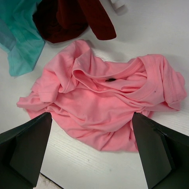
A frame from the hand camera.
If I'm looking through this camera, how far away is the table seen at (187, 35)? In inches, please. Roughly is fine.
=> It's 13 inches away.
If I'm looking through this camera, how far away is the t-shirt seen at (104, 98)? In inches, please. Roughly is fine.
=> It's 14 inches away.
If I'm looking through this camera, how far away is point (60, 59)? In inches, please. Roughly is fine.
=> It's 14 inches away.
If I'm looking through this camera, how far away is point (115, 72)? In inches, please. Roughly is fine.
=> It's 14 inches away.
